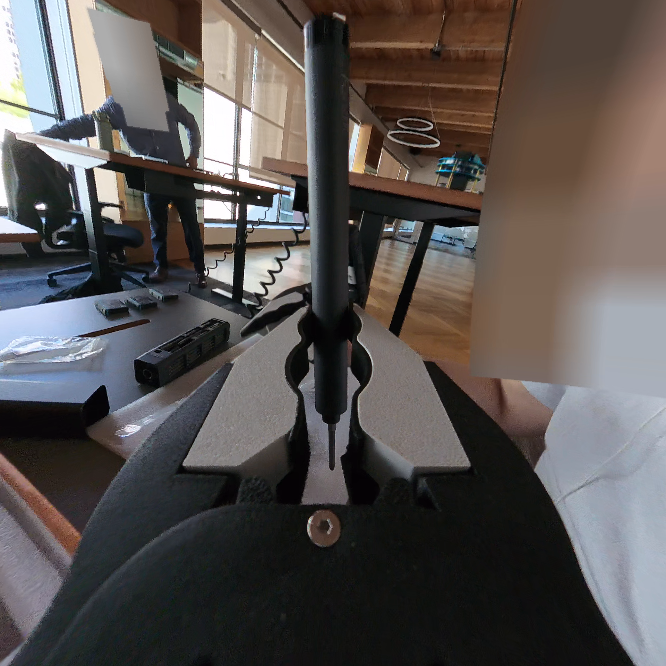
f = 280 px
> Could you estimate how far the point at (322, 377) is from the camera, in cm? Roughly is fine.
13 centimetres.
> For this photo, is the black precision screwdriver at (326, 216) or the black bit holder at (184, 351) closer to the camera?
The black precision screwdriver.
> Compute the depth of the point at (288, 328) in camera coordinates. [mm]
113 millimetres.
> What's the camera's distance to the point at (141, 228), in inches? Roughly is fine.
111 inches.
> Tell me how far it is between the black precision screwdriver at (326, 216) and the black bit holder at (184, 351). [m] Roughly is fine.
0.38 metres.
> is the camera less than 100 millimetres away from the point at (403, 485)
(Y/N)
Y.
